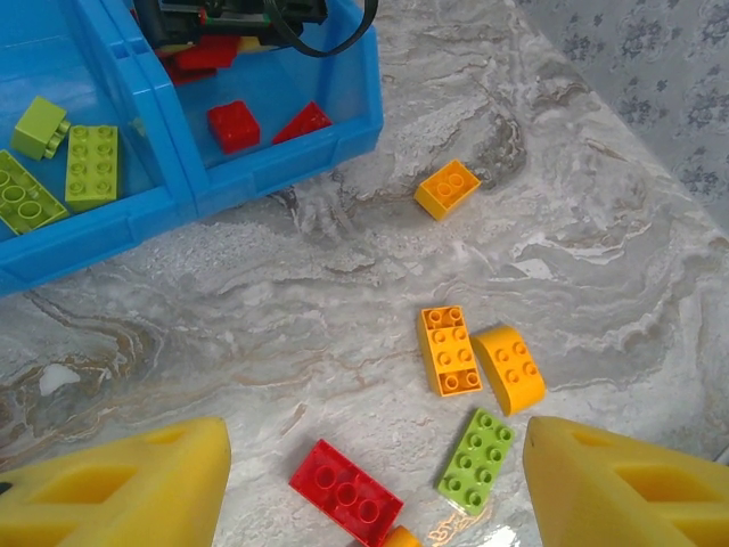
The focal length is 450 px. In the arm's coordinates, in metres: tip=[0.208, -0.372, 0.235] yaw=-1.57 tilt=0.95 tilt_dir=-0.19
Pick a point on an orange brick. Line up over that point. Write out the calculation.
Orange brick: at (451, 367)
Going straight down, the gripper lands at: (296, 481)
Gap right in the image ≈ 0.103 m
Gap up in the image ≈ 0.074 m
Image right, in the arm's axes = (cos(yaw), sin(yaw)) = (cos(-1.57), sin(-1.57)) = (0.001, -1.000)
Image up, in the arm's axes = (-sin(yaw), cos(yaw)) = (1.000, 0.001)
Move = gap right × image right + gap up × image up = 0.103 × (0.001, -1.000) + 0.074 × (1.000, 0.001) = (0.074, -0.103) m
Target = tip + move = (0.208, -0.372) + (0.074, -0.103) = (0.282, -0.475) m
Length of the move = √(0.074² + (-0.103)²) = 0.127 m
Lined up to begin with (within 0.02 m)? 0.127 ≥ 0.02, so no
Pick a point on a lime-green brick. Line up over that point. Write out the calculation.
Lime-green brick: at (41, 130)
Going straight down, the gripper lands at: (296, 481)
Gap right in the image ≈ -0.192 m
Gap up in the image ≈ 0.215 m
Image right, in the arm's axes = (cos(yaw), sin(yaw)) = (cos(-1.57), sin(-1.57)) = (0.001, -1.000)
Image up, in the arm's axes = (-sin(yaw), cos(yaw)) = (1.000, 0.001)
Move = gap right × image right + gap up × image up = -0.192 × (0.001, -1.000) + 0.215 × (1.000, 0.001) = (0.215, 0.192) m
Target = tip + move = (0.208, -0.372) + (0.215, 0.192) = (0.423, -0.180) m
Length of the move = √(0.215² + 0.192²) = 0.288 m
Lined up to begin with (within 0.02 m)? 0.288 ≥ 0.02, so no
